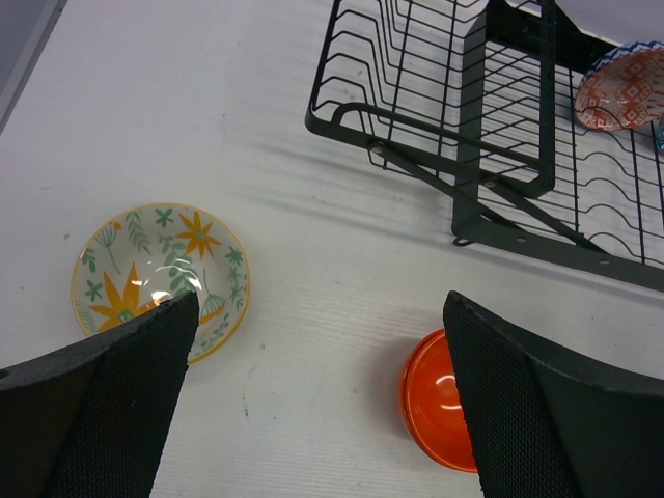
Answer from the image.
[request] From the camera, how far is the point at (569, 253)? No need to be exact. Don't use digits.
[reply] forty-one centimetres
[request] Please tell me the depth of the point at (122, 125) as seen from the camera. No need to be exact. Don't use digits.
[reply] thirty-eight centimetres
[request] Tell me if the point at (216, 39) is beyond 100 centimetres from the camera.
[reply] no
[request] Am I right that the point at (641, 329) is closer to the camera than the point at (590, 452), or not?
[reply] no
[request] The point at (591, 342) — depth? No need to be exact. Don't use digits.
[reply] forty-four centimetres
[request] Any idea how far the point at (122, 125) is from the point at (216, 39)? No need to be exact. Don't use digits.
[reply] fourteen centimetres
[request] Guess how far the point at (319, 154) is from the lens. No need to be exact. Don't use digits.
[reply] forty-two centimetres
